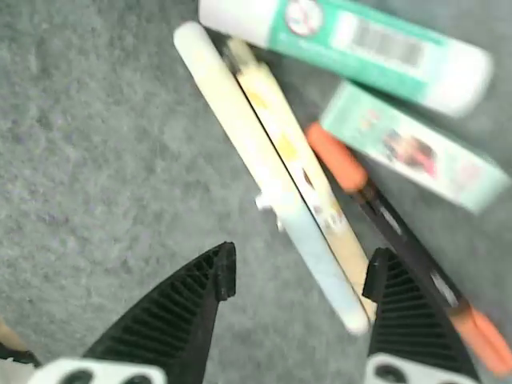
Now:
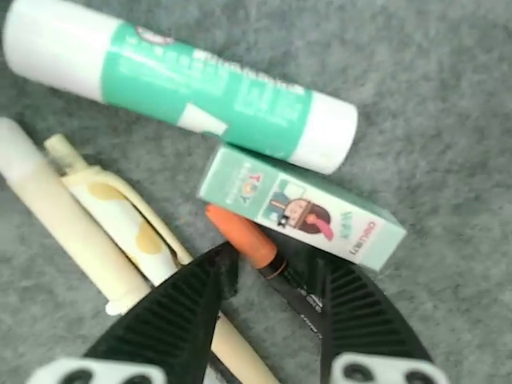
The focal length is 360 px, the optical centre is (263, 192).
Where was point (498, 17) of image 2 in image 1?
out of view
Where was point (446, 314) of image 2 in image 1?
out of view
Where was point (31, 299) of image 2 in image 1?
[192, 194]
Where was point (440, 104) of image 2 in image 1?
out of view
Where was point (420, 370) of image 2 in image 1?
on the gripper
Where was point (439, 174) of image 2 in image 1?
out of view
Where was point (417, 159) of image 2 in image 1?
out of view
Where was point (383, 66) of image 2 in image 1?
out of view
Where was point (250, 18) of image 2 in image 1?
out of view
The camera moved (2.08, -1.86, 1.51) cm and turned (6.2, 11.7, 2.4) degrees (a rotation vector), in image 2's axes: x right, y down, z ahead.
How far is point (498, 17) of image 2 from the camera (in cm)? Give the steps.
In image 1: out of view, so can't triangulate
Depth ~ 9.9 cm
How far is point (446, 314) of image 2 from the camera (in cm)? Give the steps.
In image 1: out of view, so can't triangulate
Depth ~ 13.7 cm
